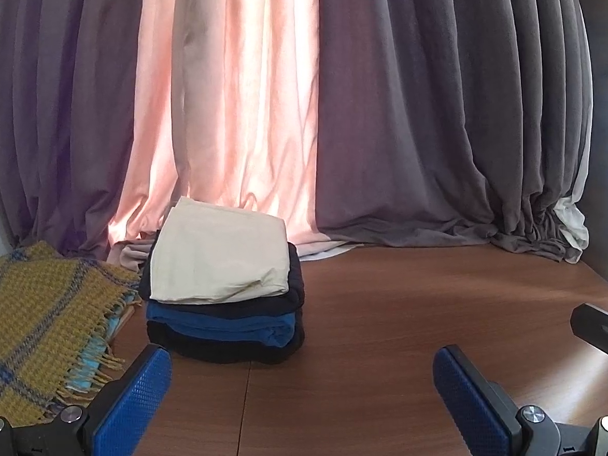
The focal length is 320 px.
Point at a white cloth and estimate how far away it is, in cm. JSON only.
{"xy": [211, 253], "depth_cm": 43.7}
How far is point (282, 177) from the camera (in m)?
0.659
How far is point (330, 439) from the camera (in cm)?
35.5
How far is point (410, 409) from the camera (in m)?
0.385
